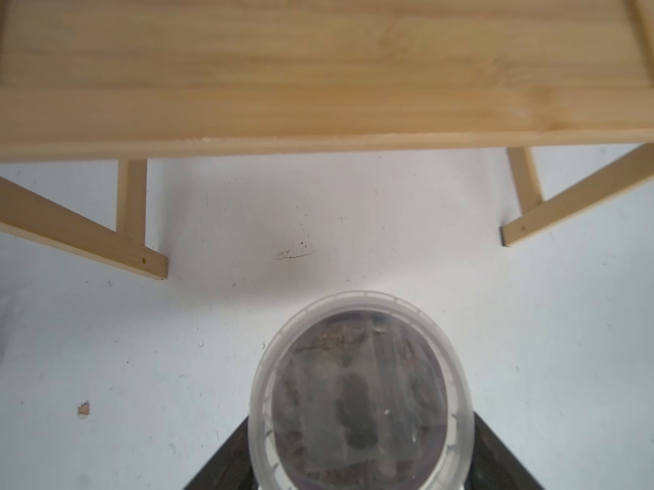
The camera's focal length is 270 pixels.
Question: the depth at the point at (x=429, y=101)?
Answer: approx. 9.9 centimetres

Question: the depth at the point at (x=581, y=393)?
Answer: approx. 23.3 centimetres

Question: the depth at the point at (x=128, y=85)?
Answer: approx. 9.6 centimetres

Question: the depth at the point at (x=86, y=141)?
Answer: approx. 8.9 centimetres

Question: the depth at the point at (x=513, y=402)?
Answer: approx. 22.9 centimetres

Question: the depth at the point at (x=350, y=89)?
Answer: approx. 9.9 centimetres

